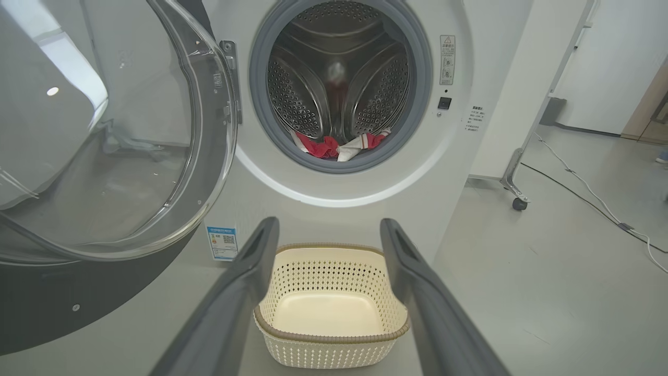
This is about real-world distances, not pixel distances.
The direct distance between the spot at pixel (74, 350) and the spot at pixel (420, 55) works out to 0.83 m.
With the spot at pixel (420, 55) set to zero depth, the spot at pixel (333, 182) sits at 0.13 m.
From where the picture was taken, the spot at pixel (332, 121) is about 0.78 m away.
Of the spot at pixel (590, 104) and the spot at pixel (541, 327), the more remote from the camera is the spot at pixel (590, 104).
The spot at pixel (517, 67) is at a depth of 0.92 m.
As the crow flies, the spot at pixel (590, 104) to the spot at pixel (541, 327) is 3.18 m.
Going straight from the spot at pixel (332, 121) to the spot at pixel (517, 67) covers 0.75 m.
The distance from the camera to the spot at pixel (74, 350) is 0.46 m.
